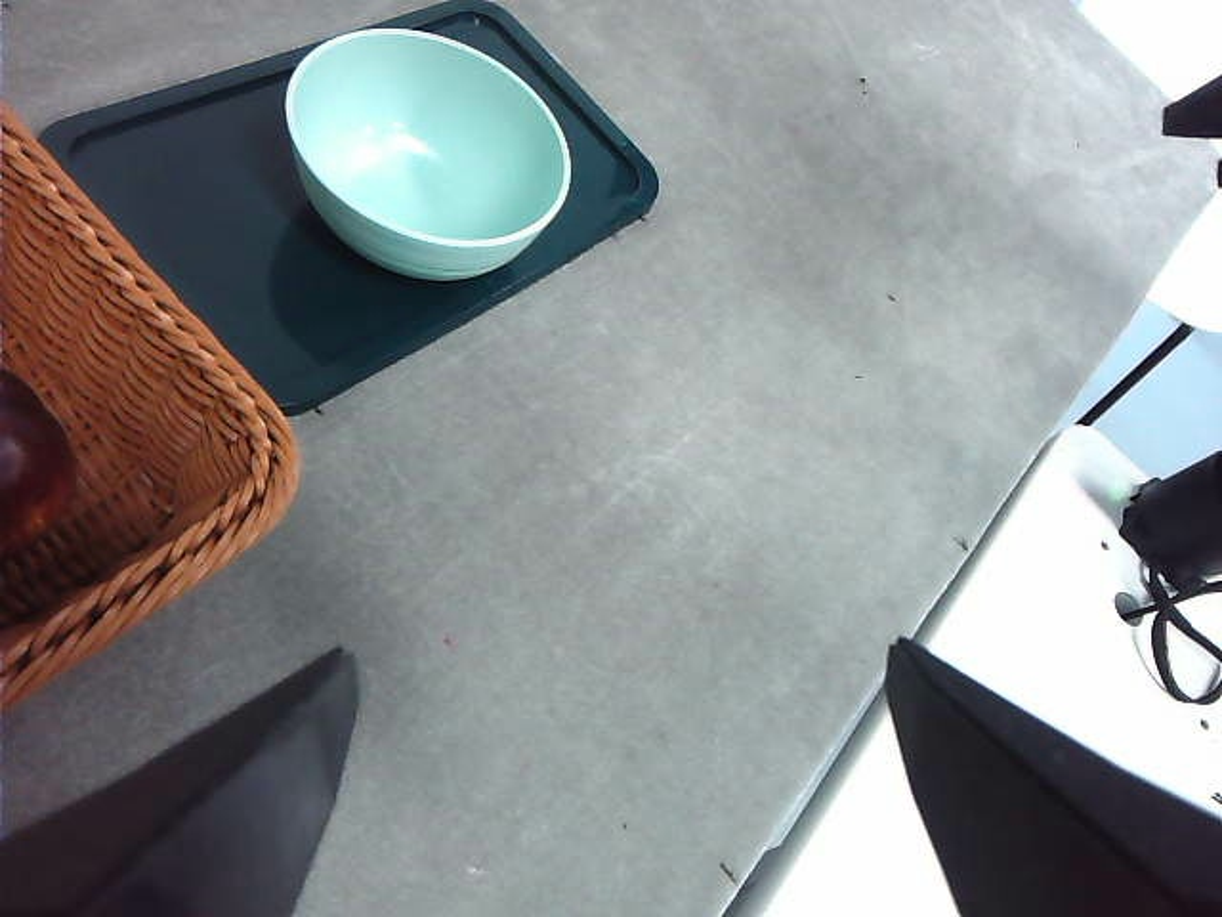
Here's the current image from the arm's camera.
Grasp planning: width of the pale teal ceramic bowl at (434, 167) (m)?
Approximately 0.119 meters.
Please give distance of the basket at (184, 447) from the red fruit at (35, 453). Give it in m.
Approximately 0.047 meters.
If I'm looking through this camera, how far away is the pale teal ceramic bowl at (434, 167) (m)?
Approximately 0.430 meters.
which of the red fruit at (35, 453) and the basket at (184, 447) does the camera see from farther away
The basket.
